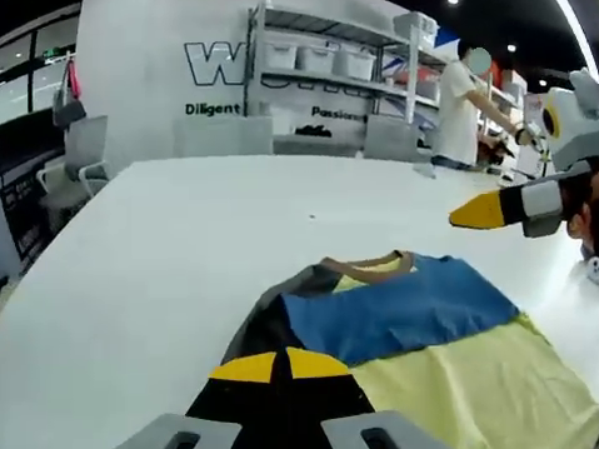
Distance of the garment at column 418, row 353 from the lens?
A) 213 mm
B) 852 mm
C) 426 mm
A
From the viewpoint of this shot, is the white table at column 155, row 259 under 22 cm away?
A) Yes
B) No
B
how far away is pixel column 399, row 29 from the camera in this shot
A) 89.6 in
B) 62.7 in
A
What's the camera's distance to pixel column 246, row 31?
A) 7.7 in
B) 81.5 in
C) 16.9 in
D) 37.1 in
B
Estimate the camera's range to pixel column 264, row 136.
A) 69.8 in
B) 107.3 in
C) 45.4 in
C
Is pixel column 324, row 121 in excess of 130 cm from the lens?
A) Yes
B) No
A
